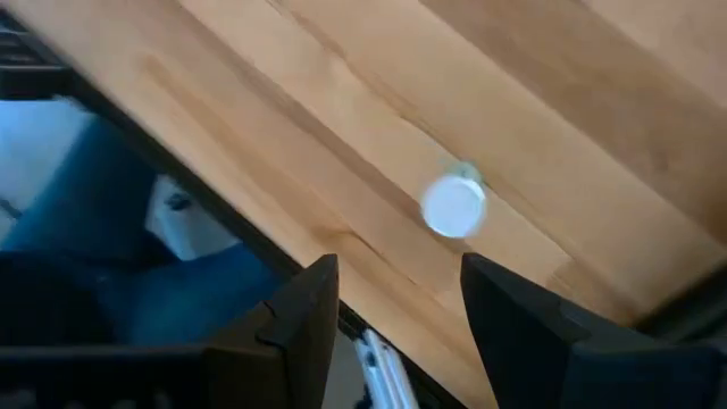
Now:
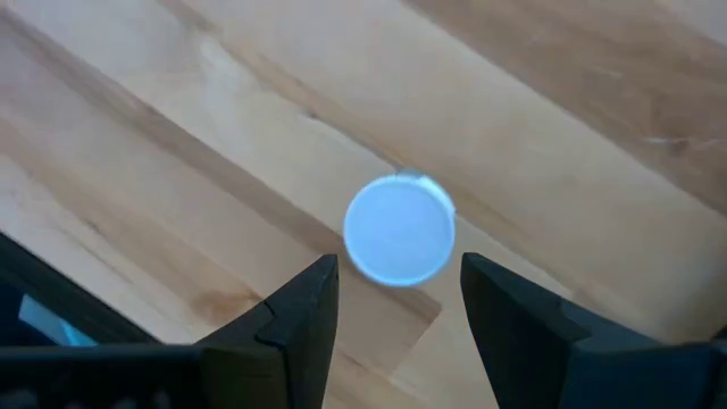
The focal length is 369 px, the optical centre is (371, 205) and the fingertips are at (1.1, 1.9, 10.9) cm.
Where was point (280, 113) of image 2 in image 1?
[382, 113]
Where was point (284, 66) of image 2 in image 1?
[390, 84]
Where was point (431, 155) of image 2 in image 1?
[481, 152]
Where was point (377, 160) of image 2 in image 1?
[445, 152]
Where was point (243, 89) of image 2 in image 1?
[358, 95]
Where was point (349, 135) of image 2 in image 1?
[426, 133]
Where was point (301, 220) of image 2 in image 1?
[389, 187]
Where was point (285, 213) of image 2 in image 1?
[379, 181]
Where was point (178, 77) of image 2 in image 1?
[316, 83]
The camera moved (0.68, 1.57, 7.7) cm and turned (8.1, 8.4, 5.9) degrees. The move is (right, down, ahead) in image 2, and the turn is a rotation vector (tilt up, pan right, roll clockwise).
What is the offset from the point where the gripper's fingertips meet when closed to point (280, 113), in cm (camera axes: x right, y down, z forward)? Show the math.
Same point in image 1: (382, 113)
Lens distortion: small
With the camera's turn undone = (382, 113) rotated by (-8.1, -8.4, -5.9) degrees = (321, 168)
Disparity in y = 168 − 113 = 55 px
Pixels from centre = 168 − 205 = -37 px
Depth = (focal length × move down − pixels from centre × move ahead) ÷ disparity = (369 × 1.57 − (-37) × 7.7) ÷ 55 = (579.33 − (-284.9)) ÷ 55 = 864.23 ÷ 55 = 15.7 cm
Right of the camera = (x − centre x) × depth ÷ focal length = (280 − 371) × 15.7 ÷ 369 = -3.9 cm
Down from the camera = (y − centre y) × depth ÷ focal length = (113 − 205) × 15.7 ÷ 369 = -3.9 cm
From the fingertips = (right, down, depth) − fingertips = (-3.9, -3.9, 15.7) − (1.1, 1.9, 10.9) = (-5.0, -5.8, 4.8) cm
If I closed now, would that point be between the fingertips? no
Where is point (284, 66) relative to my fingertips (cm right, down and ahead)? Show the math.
Same point in image 1: (390, 84)
Lens distortion: small
With the camera's turn undone = (390, 84) rotated by (-8.1, -8.4, -5.9) degrees = (327, 141)
Disparity in y = 141 − 66 = 75 px
Pixels from centre = 141 − 205 = -64 px
Depth = (focal length × move down − pixels from centre × move ahead) ÷ disparity = (369 × 1.57 − (-64) × 7.7) ÷ 75 = (579.33 − (-492.8)) ÷ 75 = 1072.13 ÷ 75 = 14.3 cm
Right of the camera = (x − centre x) × depth ÷ focal length = (284 − 371) × 14.3 ÷ 369 = -3.4 cm
Down from the camera = (y − centre y) × depth ÷ focal length = (66 − 205) × 14.3 ÷ 369 = -5.4 cm
From the fingertips = (right, down, depth) − fingertips = (-3.4, -5.4, 14.3) − (1.1, 1.9, 10.9) = (-4.5, -7.3, 3.4) cm
If I closed now, would that point be between the fingertips? no
